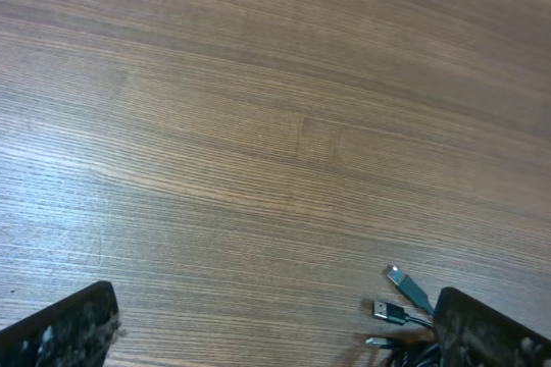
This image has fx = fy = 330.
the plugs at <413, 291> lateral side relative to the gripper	right
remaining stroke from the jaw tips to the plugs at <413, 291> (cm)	14.8
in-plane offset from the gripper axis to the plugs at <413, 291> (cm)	11.7 to the right; 13.9 down
